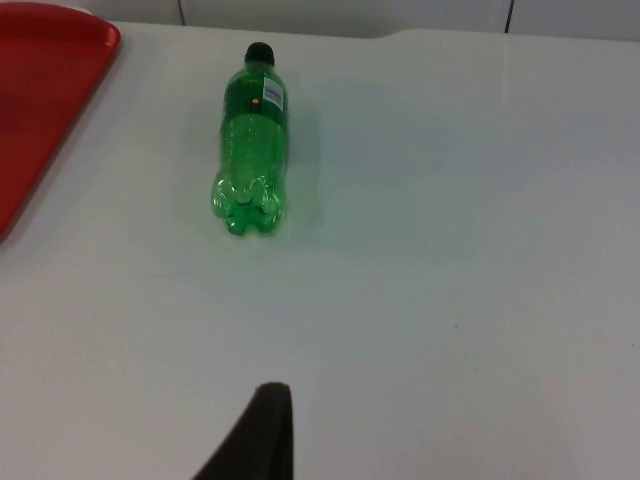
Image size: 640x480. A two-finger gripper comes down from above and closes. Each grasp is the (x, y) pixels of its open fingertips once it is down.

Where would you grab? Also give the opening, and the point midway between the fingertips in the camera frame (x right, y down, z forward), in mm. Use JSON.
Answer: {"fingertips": [[210, 147], [298, 145]], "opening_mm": 80, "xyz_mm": [-59, -101, 554]}

